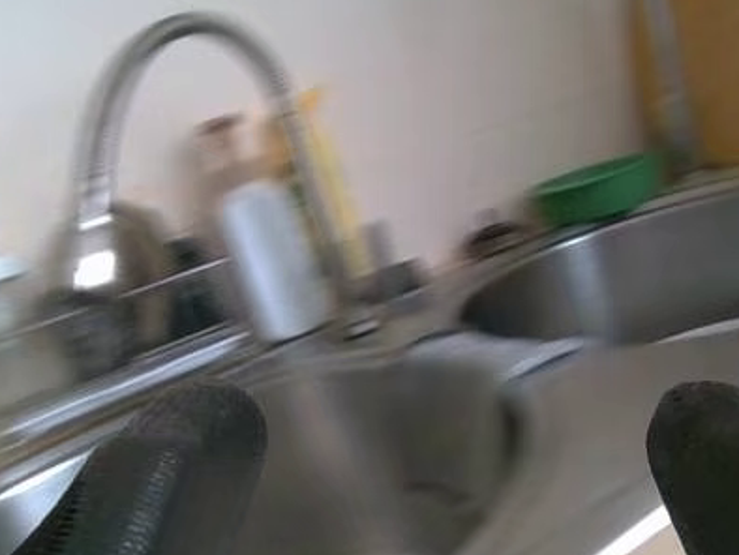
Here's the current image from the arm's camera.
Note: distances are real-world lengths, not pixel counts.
How far is the spot at (x=329, y=179) located from the spot at (x=533, y=179)?
10.3 inches
Of the spot at (x=496, y=224) and the spot at (x=346, y=389), which has the smaller depth?
the spot at (x=346, y=389)
Distance from camera: which is greater, the spot at (x=533, y=179) or the spot at (x=23, y=422)?
the spot at (x=533, y=179)
Guess how far the spot at (x=42, y=285) is from the lens.
22.5 inches
i need the depth for the spot at (x=329, y=179)
26.4 inches
Let me know the depth of the spot at (x=730, y=158).
31.0 inches
Distance between the spot at (x=496, y=224) and the spot at (x=42, y=285) please
16.4 inches
